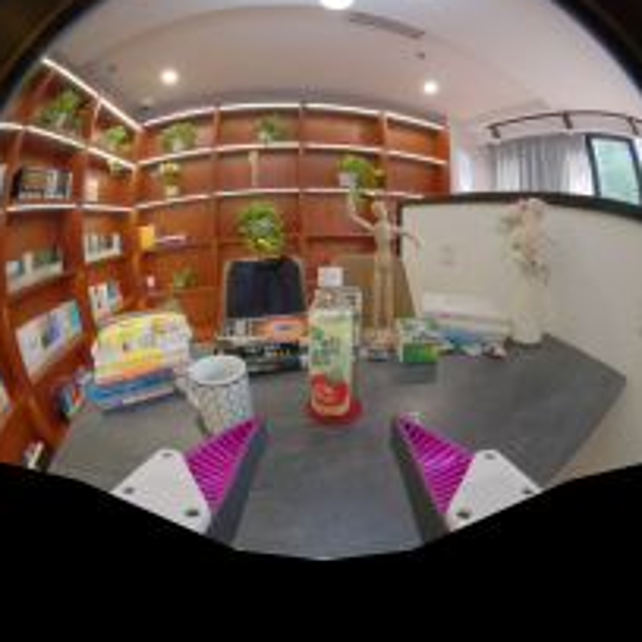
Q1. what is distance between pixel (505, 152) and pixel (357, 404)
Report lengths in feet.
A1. 9.9

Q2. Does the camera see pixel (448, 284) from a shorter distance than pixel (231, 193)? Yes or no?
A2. Yes.

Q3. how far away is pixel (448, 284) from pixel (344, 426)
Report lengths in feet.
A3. 3.1

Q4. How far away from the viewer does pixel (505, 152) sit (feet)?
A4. 6.3

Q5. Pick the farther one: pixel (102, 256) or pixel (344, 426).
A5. pixel (102, 256)

